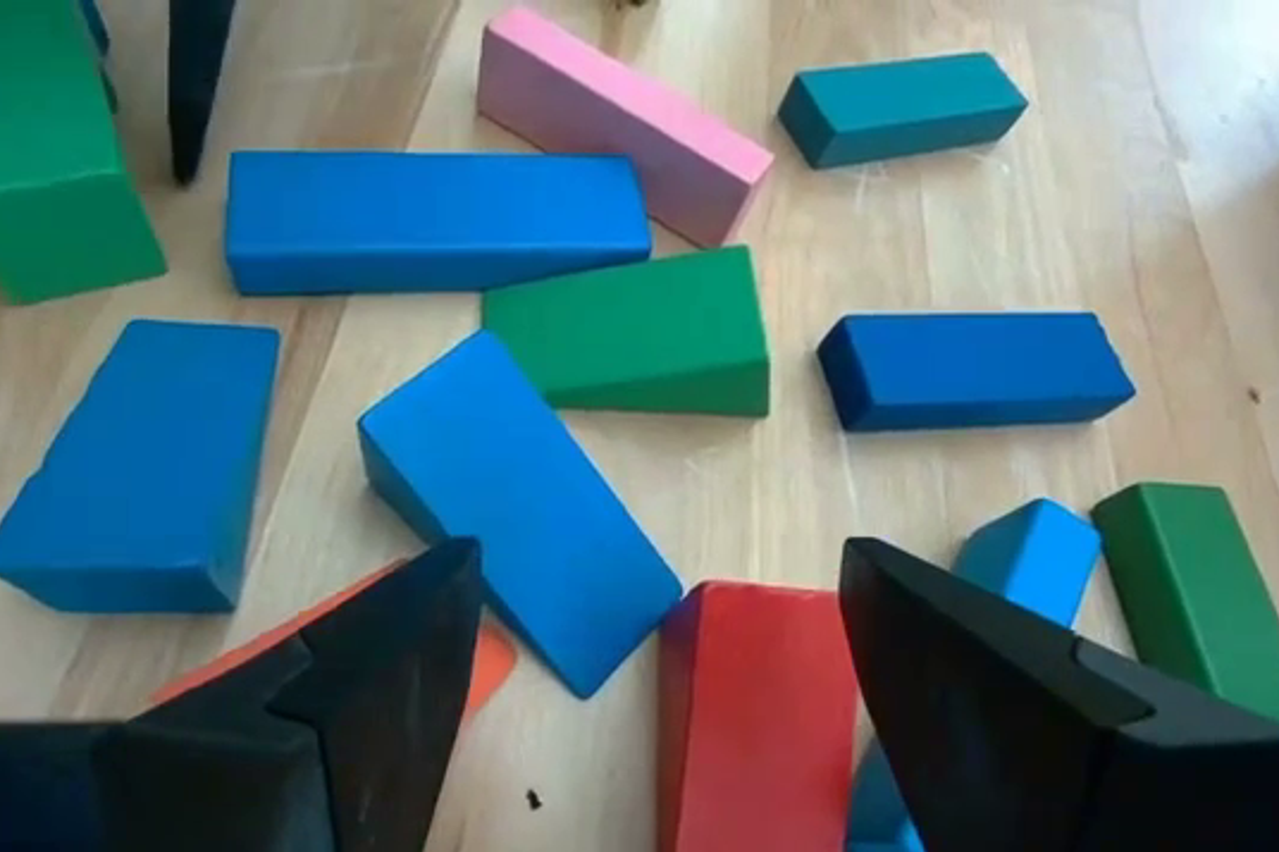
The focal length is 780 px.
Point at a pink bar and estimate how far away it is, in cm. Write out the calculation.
Pixel: (623, 125)
Endpoints: (483, 44), (746, 205)
Size in pixels = sqrt((746 - 483)^2 + (205 - 44)^2) = 308 px
Actual size: about 7.4 cm
Distance from the camera = focal length * actual size / size in pixels = 780 * 7.4 / 308 = 18.7 cm
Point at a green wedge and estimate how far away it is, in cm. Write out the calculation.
Pixel: (633, 335)
Endpoints: (615, 269), (634, 408)
Size in pixels = sqrt((634 - 615)^2 + (408 - 269)^2) = 140 px
Actual size: about 3.0 cm
Distance from the camera = focal length * actual size / size in pixels = 780 * 3.0 / 140 = 16.7 cm
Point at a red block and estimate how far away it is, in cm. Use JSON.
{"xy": [750, 714], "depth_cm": 12.5}
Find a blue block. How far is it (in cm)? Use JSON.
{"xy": [514, 507], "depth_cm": 13.7}
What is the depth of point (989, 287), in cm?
20.7
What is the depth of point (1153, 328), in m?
0.212
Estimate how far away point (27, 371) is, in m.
0.148
